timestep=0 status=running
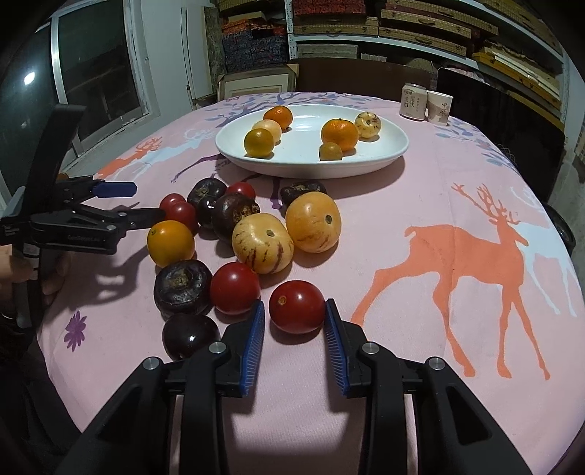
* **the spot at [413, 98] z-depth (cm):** 38
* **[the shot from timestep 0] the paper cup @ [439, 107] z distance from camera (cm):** 37
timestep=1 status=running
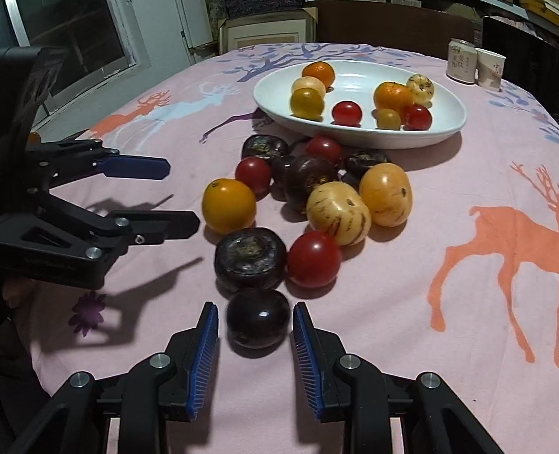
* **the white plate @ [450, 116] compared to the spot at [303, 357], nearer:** spot at [303, 357]
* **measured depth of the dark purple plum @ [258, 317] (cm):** 12
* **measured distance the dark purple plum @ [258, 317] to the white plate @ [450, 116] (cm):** 31
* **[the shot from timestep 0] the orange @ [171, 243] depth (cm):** 14
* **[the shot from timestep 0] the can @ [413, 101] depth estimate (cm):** 39
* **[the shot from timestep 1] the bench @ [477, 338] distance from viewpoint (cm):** 11
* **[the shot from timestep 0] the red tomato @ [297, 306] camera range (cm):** 11
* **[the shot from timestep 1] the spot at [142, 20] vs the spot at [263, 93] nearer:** spot at [263, 93]
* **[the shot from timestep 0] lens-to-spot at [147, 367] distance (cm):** 6
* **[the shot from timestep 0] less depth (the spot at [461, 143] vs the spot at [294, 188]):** spot at [294, 188]
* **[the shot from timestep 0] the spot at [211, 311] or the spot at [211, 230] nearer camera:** spot at [211, 311]
